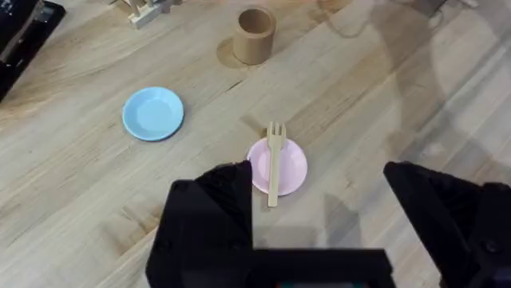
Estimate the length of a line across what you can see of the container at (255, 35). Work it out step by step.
Real size ≈ 5.3 cm
Edges: (235, 32), (273, 39)
Apparent size = sqrt((273 - 235)^2 + (39 - 32)^2) = 39 px
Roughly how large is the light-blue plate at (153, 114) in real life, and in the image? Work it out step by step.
Real size ≈ 8.0 cm
Edges: (121, 114), (184, 114)
Apparent size = 184 - 121 = 63 px
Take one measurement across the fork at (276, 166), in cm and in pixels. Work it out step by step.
Real size ≈ 11.1 cm
Edges: (276, 122), (276, 206)
Apparent size = 206 - 122 = 84 px
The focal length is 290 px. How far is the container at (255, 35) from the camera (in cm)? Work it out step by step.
Distance = focal length * real size / apparent size = 290 * 5.3 / 39 = 39.4 cm
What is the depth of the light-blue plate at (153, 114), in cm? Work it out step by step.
Distance = focal length * real size / apparent size = 290 * 8.0 / 63 = 36.8 cm
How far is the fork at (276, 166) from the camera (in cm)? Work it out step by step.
Distance = focal length * real size / apparent size = 290 * 11.1 / 84 = 38.3 cm
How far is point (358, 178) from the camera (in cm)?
38.6
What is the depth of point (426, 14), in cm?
50.0
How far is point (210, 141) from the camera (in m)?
0.39
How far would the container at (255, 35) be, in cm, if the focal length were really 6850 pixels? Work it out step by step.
Distance = focal length * real size / apparent size = 6850 * 5.3 / 39 = 930.9 cm
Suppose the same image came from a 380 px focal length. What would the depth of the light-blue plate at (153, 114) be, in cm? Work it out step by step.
Distance = focal length * real size / apparent size = 380 * 8.0 / 63 = 48.3 cm
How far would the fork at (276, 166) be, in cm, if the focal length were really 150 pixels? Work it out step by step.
Distance = focal length * real size / apparent size = 150 * 11.1 / 84 = 19.8 cm
